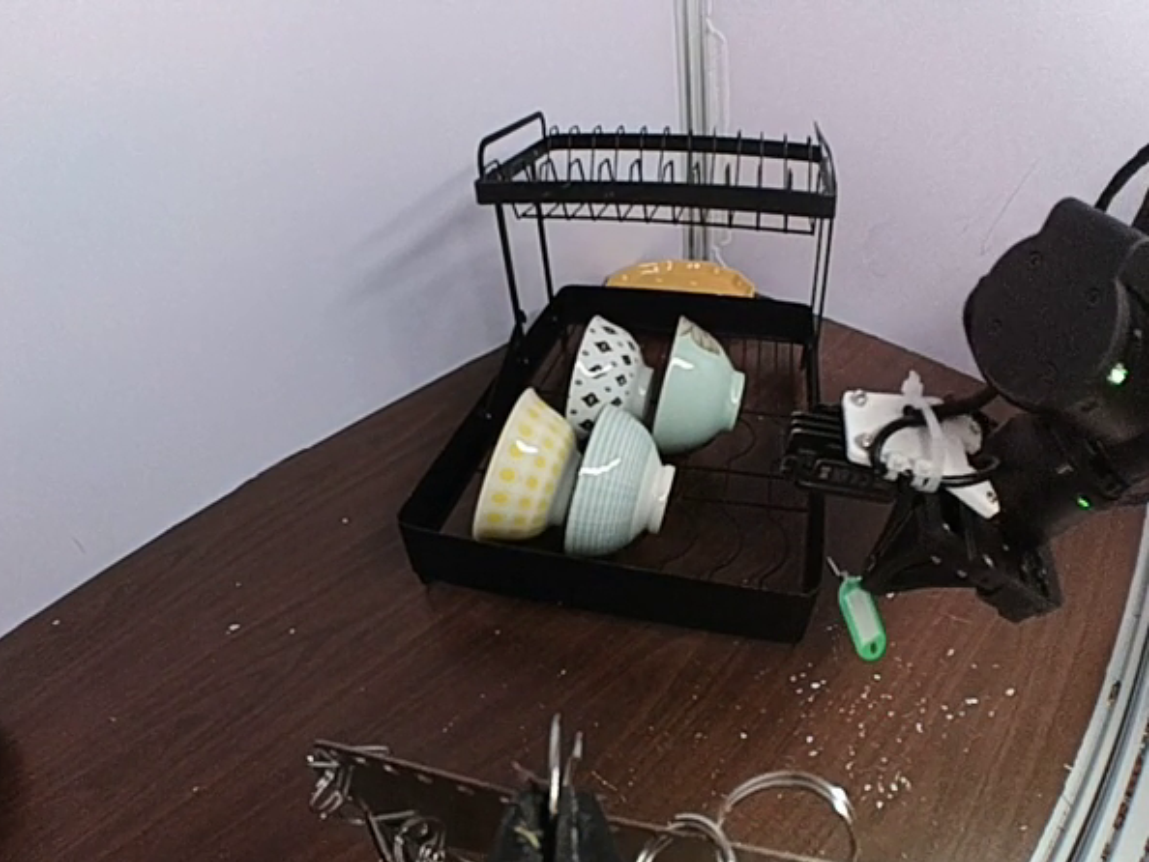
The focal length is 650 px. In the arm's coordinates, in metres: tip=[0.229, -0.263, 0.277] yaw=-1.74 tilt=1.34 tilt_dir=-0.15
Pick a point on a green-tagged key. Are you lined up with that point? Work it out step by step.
Green-tagged key: pixel (859, 619)
Spot straight below the gripper: below the image
Gap right in the image ≈ 0.150 m
Gap up in the image ≈ 0.167 m
Image right, in the arm's axes = (cos(yaw), sin(yaw)) = (cos(-1.74), sin(-1.74)) = (-0.168, -0.986)
Image up, in the arm's axes = (-sin(yaw), cos(yaw)) = (0.986, -0.168)
Move = gap right * image right + gap up * image up = 0.150 * (-0.168, -0.986) + 0.167 * (0.986, -0.168) = (0.139, -0.176) m
Target = tip + move = (0.229, -0.263) + (0.139, -0.176) = (0.368, -0.439) m
Distance to move = sqrt(0.139^2 + (-0.176)^2) = 0.224 m
Lined up (within 0.02 m)? 0.224 >= 0.02, so no
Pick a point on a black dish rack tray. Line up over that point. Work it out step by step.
Black dish rack tray: pixel (589, 582)
Spot straight below the gripper: below the image
Gap right in the image ≈ 0.003 m
Gap up in the image ≈ 0.239 m
Image right, in the arm's axes = (cos(yaw), sin(yaw)) = (cos(-1.74), sin(-1.74)) = (-0.168, -0.986)
Image up, in the arm's axes = (-sin(yaw), cos(yaw)) = (0.986, -0.168)
Move = gap right * image right + gap up * image up = 0.003 * (-0.168, -0.986) + 0.239 * (0.986, -0.168) = (0.235, -0.043) m
Target = tip + move = (0.229, -0.263) + (0.235, -0.043) = (0.464, -0.306) m
Distance to move = sqrt(0.235^2 + (-0.043)^2) = 0.239 m
Lined up already (within 0.02 m)? 0.239 >= 0.02, so no
